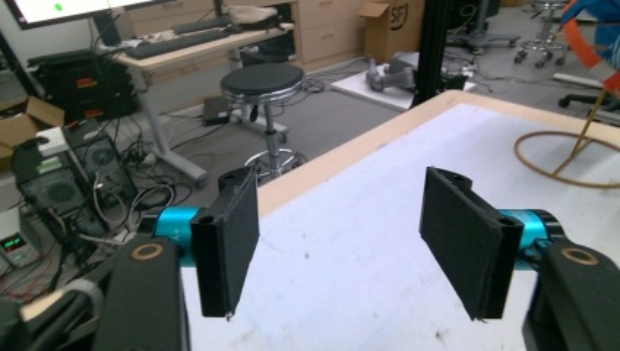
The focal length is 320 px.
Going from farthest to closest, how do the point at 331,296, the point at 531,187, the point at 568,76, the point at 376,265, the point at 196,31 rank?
the point at 568,76 → the point at 196,31 → the point at 531,187 → the point at 376,265 → the point at 331,296

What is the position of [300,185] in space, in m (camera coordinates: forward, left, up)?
(0.498, 0.013, -0.017)

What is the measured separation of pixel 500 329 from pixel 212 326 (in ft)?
0.86

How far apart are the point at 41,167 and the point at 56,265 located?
39.9 cm

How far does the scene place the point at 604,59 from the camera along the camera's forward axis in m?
0.35

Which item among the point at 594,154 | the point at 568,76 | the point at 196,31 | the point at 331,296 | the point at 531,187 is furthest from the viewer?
the point at 568,76

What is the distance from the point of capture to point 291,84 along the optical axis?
1121 millimetres

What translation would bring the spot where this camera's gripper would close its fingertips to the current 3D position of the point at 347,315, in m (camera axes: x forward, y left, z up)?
(0.187, -0.026, -0.127)

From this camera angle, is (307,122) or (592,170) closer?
(592,170)

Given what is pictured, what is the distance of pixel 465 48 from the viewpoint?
3145mm

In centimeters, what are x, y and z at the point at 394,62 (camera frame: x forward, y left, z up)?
(232.5, -63.0, 82.4)

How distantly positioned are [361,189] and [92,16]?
1.47 meters

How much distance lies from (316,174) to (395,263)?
0.704 feet

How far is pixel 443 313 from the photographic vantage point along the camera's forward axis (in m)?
0.29

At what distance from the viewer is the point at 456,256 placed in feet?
0.28

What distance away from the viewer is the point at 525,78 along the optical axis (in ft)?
7.90

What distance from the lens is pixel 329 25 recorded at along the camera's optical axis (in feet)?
9.23

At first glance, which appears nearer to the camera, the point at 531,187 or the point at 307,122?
the point at 531,187

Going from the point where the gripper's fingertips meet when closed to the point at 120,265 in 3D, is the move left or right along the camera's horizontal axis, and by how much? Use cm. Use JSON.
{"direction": "left", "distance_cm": 4.8}

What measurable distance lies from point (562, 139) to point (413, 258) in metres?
0.40

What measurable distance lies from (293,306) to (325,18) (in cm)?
287.6

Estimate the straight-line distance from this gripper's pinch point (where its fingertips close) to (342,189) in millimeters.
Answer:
352

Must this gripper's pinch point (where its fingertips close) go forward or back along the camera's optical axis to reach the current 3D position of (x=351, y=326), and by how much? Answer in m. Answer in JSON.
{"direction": "forward", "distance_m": 0.177}

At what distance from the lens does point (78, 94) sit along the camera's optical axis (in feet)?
7.32

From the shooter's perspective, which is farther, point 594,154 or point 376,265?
point 594,154

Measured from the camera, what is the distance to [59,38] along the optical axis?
2275 millimetres

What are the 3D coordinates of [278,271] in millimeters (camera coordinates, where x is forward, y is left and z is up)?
(347, 33, -107)
